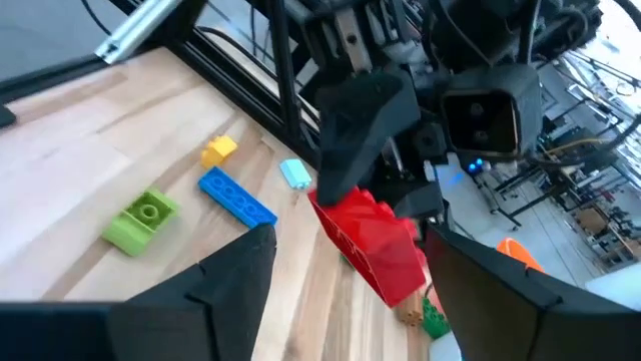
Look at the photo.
Forward gap along the tool axis between gripper tips and the small yellow block located at (x=221, y=146)? Measure in cm.
26.5 cm
what sideways move puts the gripper in line with the small yellow block located at (x=221, y=146)? Measure in cm.
12.3 cm left
What is the separation between the fingertips and the blue block located at (x=216, y=185)? Measure in cm.
27.7 cm
Robot self-check: advance 8.5 cm in gripper direction; still short of the green block located at (x=134, y=226)? Yes or no?
Yes
You're trying to reach the green block located at (x=134, y=226). Move left or right?
Left
How far should I advance the hand so its fingertips are level with the red block located at (x=373, y=236)? Measure in cm.
1.4 cm
